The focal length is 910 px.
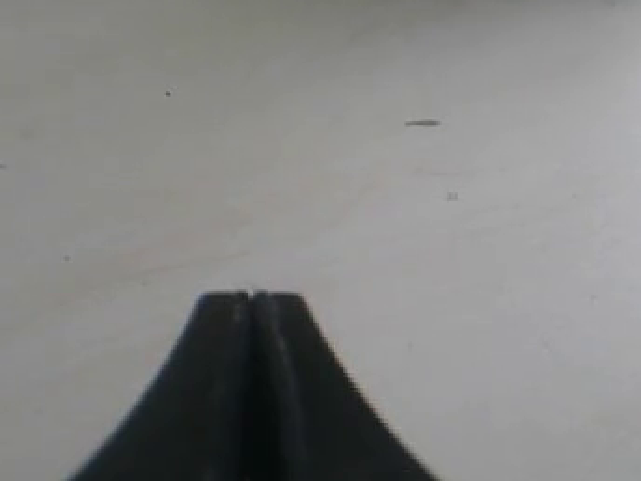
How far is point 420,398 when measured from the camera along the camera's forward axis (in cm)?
32.6

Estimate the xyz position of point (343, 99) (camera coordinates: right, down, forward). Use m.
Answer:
(0.009, -0.055, 0.360)

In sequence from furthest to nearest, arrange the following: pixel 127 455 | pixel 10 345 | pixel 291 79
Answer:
pixel 291 79 > pixel 10 345 > pixel 127 455

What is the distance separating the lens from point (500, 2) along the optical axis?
0.395 m

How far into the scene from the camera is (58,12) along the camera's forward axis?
342 millimetres

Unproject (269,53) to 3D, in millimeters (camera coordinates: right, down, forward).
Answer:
(-20, -74, 359)

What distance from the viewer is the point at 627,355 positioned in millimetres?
351

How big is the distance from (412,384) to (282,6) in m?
0.157

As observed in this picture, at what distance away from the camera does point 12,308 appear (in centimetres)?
30.1

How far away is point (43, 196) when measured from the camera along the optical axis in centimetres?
31.6

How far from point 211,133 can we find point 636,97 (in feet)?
0.597

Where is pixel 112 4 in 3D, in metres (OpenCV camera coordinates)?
(-0.082, -0.092, 0.349)

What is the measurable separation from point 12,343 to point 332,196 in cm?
12.4

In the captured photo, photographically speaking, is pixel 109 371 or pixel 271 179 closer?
pixel 109 371

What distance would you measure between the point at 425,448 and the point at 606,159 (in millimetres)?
142

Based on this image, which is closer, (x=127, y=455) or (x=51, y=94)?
(x=127, y=455)

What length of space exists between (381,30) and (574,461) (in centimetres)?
17.5

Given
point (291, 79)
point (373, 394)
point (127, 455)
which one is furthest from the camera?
point (291, 79)

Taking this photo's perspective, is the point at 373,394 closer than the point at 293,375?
No

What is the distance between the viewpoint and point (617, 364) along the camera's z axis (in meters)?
0.349

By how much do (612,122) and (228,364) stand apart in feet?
1.059

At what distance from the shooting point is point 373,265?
0.338 meters

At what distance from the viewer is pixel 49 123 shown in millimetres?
326
